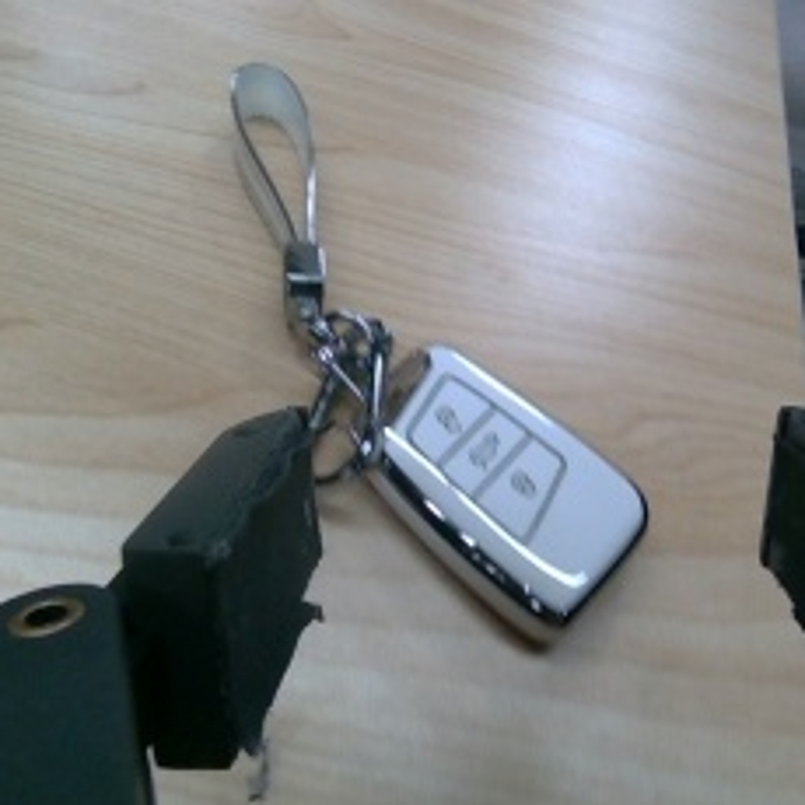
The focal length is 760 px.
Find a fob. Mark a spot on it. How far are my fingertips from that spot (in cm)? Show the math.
Where the fingertips would meet: at (541, 463), depth ≈ 11.2 cm
Fob: at (526, 512), depth ≈ 15.5 cm
Forward = object depth − fingertip depth = 15.5 − 11.2 = 4.3 cm
Right of the fingertips ≈ 0.0 cm
Down from the fingertips ≈ 1.2 cm
Distance = √(forward² + right² + down²) = √(4.3² + 0.0² + 1.2²) = 4.5 cm
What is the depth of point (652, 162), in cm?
26.5
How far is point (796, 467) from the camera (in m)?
0.092
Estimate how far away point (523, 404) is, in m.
0.170
